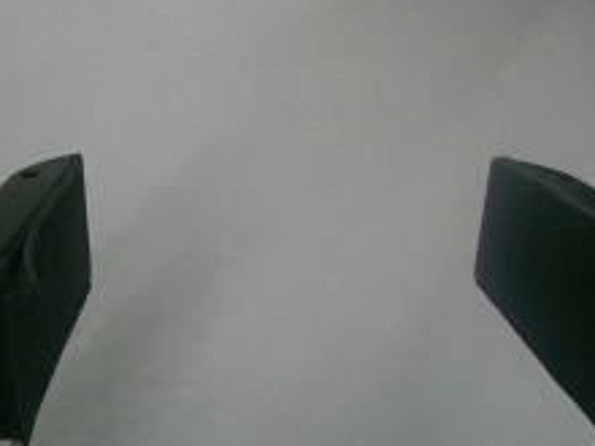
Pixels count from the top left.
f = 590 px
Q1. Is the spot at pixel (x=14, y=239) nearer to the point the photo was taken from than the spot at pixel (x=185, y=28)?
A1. Yes

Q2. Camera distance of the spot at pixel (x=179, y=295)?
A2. 155 mm

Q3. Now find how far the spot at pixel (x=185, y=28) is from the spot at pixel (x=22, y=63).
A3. 56 mm

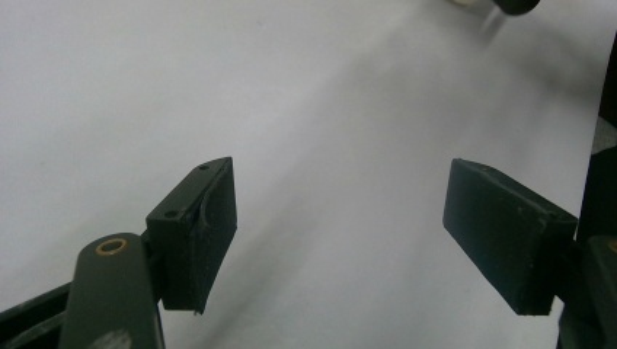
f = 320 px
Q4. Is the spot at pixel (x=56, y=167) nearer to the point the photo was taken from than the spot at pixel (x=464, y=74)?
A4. Yes

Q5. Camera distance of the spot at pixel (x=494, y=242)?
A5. 83 mm

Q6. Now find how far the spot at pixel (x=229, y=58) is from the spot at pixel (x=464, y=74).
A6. 180 mm

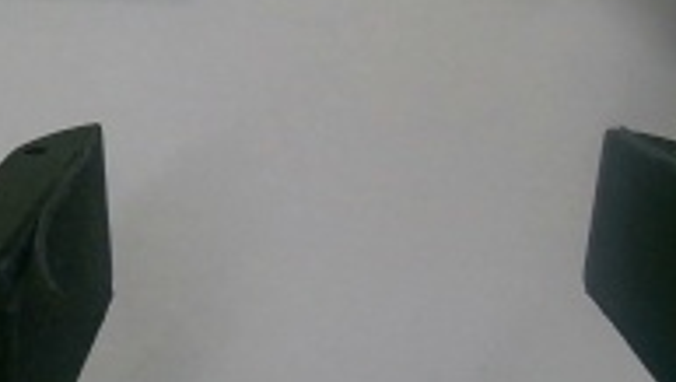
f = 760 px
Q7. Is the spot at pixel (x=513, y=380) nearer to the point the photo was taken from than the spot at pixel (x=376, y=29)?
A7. Yes

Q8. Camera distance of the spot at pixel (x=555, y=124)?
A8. 270 mm

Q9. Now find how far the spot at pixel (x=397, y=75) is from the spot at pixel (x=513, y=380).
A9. 101 mm

